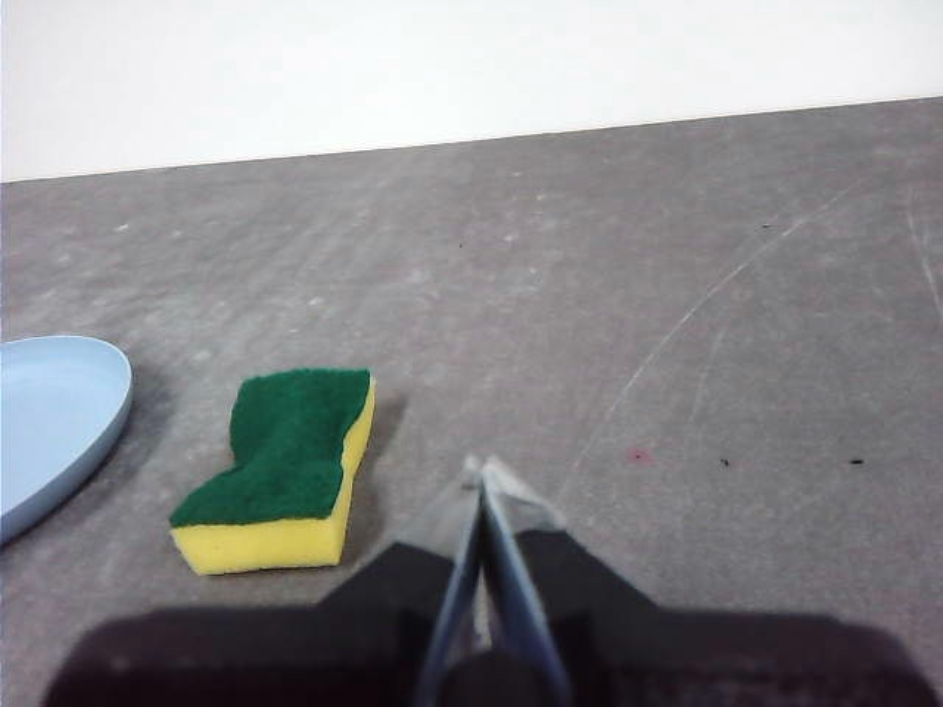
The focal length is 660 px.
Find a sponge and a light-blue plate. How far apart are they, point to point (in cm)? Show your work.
Sponge: at (273, 511), depth ≈ 26.1 cm
Light-blue plate: at (67, 383), depth ≈ 41.3 cm
Offset across the image ≈ 18.0 cm
Depth offset = 41.3 − 26.1 = 15.2 cm
Distance = √(offset across the image² + depth offset²) = √(18.0² + 15.2²) = 23.6 cm
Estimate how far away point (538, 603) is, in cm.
8.1
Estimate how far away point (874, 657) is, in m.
0.054
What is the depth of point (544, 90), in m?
0.732
